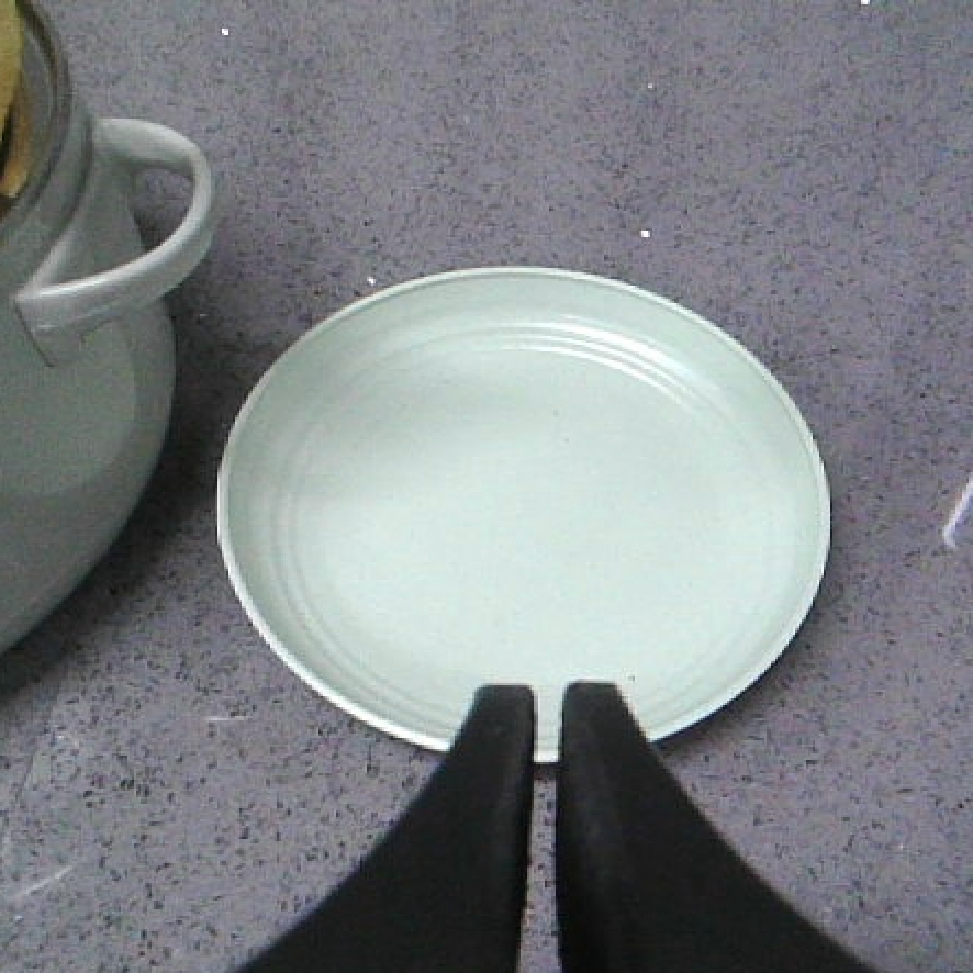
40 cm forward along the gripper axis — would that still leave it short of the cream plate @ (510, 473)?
nope
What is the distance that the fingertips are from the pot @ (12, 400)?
roughly 8.3 in
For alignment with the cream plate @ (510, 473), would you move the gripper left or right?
left
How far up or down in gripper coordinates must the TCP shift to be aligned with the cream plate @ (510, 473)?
down: 2.4 in
